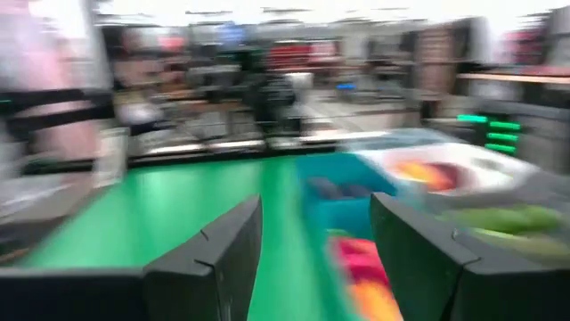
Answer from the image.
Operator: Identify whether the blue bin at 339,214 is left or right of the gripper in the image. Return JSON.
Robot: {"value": "right"}
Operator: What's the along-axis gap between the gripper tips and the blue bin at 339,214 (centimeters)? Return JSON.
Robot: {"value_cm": 23.2}
